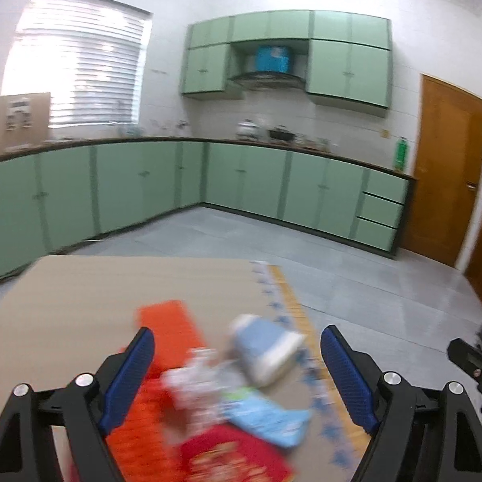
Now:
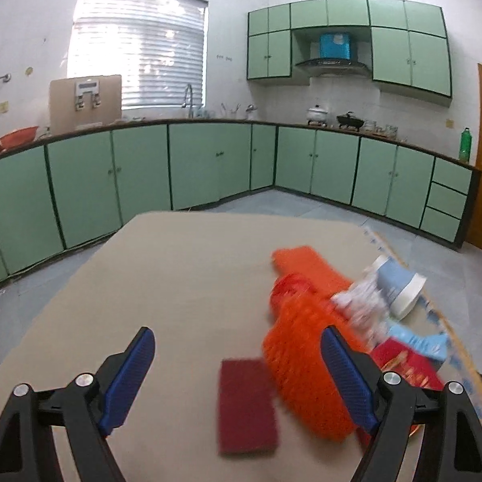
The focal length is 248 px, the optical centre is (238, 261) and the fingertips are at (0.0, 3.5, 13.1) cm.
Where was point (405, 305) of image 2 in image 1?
[264, 372]
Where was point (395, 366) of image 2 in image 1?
[214, 457]
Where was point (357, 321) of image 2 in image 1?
[186, 403]
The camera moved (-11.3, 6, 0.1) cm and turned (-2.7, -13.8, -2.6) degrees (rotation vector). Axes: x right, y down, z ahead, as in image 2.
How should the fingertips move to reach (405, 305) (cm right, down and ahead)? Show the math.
In image 1: (264, 372)
Lens distortion: too large to triangulate
Depth ≈ 23.5 cm
Right of the camera ≈ 19.4 cm
Down from the camera ≈ 5.0 cm
Offset = (right, down, depth) - fingertips = (19.4, 5.0, 23.5) - (0.0, 3.5, 13.1) = (19.4, 1.5, 10.4) cm
Between the fingers? no
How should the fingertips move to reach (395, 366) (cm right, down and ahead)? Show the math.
In image 1: (214, 457)
Lens distortion: too large to triangulate
Depth ≈ 15.5 cm
Right of the camera ≈ 12.5 cm
Down from the camera ≈ 8.4 cm
Offset = (right, down, depth) - fingertips = (12.5, 8.4, 15.5) - (0.0, 3.5, 13.1) = (12.5, 4.9, 2.4) cm
Between the fingers? no
